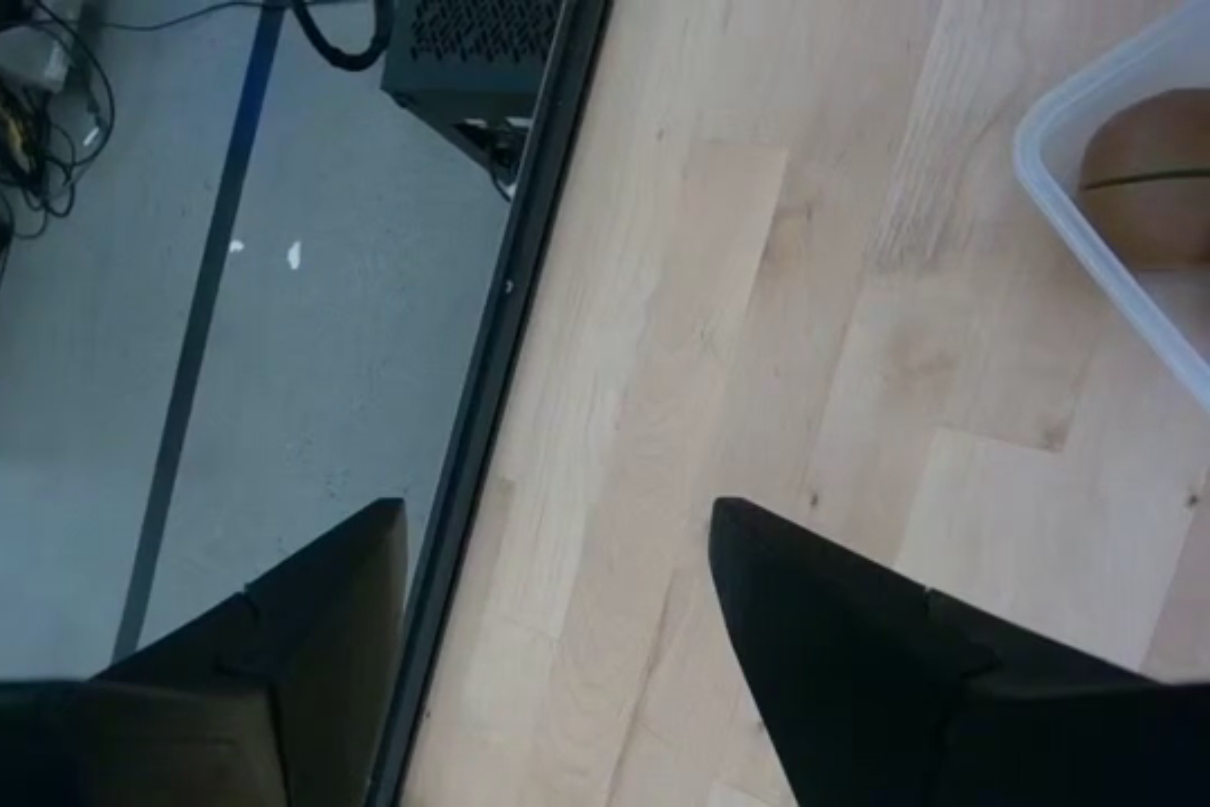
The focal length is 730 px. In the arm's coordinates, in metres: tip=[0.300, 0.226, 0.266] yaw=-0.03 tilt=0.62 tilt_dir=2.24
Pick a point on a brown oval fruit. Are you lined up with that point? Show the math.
Brown oval fruit: at (1143, 202)
Going straight down, the gripper lands at: (753, 505)
Gap right in the picture ≈ 0.145 m
Gap up in the picture ≈ 0.111 m
Picture right, in the arm's axes = (cos(yaw), sin(yaw)) = (cos(-0.03), sin(-0.03)) = (1.000, -0.030)
Picture up, in the arm's axes = (-sin(yaw), cos(yaw)) = (0.030, 1.000)
Move = gap right × picture right + gap up × picture up = 0.145 × (1.000, -0.030) + 0.111 × (0.030, 1.000) = (0.148, 0.107) m
Goal = tip + move = (0.300, 0.226) + (0.148, 0.107) = (0.448, 0.333) m
Length of the move = √(0.148² + 0.107²) = 0.183 m
Lined up (within 0.02 m)? 0.183 ≥ 0.02, so no
